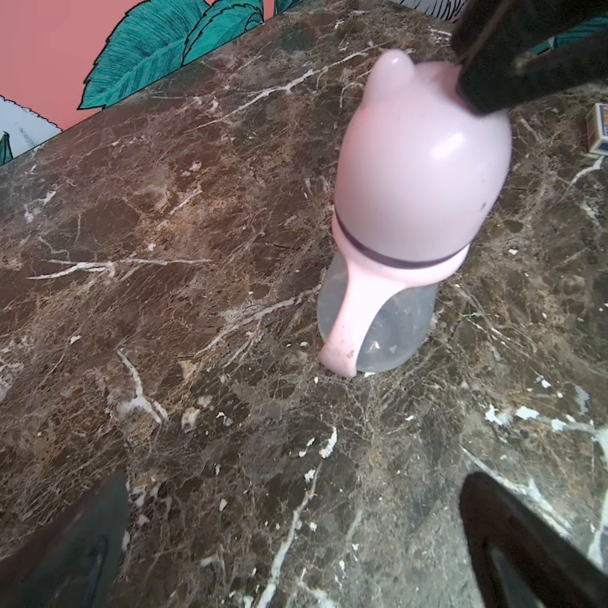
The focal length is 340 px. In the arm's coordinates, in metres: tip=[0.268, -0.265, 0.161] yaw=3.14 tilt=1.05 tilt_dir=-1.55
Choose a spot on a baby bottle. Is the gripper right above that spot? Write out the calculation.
Baby bottle: pixel (424, 159)
Where the gripper would land: (297, 513)
Gap right in the image ≈ 0.047 m
Gap up in the image ≈ 0.087 m
Image right, in the arm's axes = (cos(yaw), sin(yaw)) = (cos(3.14), sin(3.14)) = (-1.000, 0.002)
Image up, in the arm's axes = (-sin(yaw), cos(yaw)) = (-0.002, -1.000)
Move = gap right · image right + gap up · image up = 0.047 · (-1.000, 0.002) + 0.087 · (-0.002, -1.000) = (-0.047, -0.087) m
Target = tip + move = (0.268, -0.265) + (-0.047, -0.087) = (0.221, -0.352) m
Distance to move = √((-0.047)² + (-0.087)²) = 0.099 m
Lined up (within 0.02 m)? 0.099 ≥ 0.02, so no
